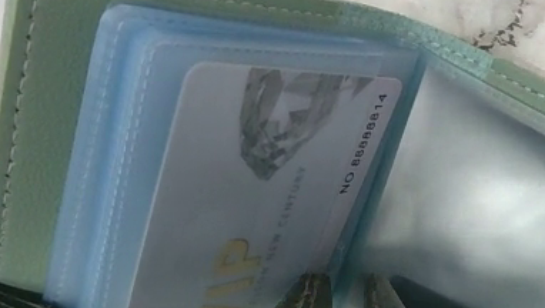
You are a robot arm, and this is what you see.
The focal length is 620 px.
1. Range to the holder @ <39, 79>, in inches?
3.8 in
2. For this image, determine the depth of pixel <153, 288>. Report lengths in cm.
11.8 cm
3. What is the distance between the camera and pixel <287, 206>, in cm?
12.8 cm
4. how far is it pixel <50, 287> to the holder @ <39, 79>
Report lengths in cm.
4.1 cm
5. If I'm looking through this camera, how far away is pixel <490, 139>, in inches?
4.8 in
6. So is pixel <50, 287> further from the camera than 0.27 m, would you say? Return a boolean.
false
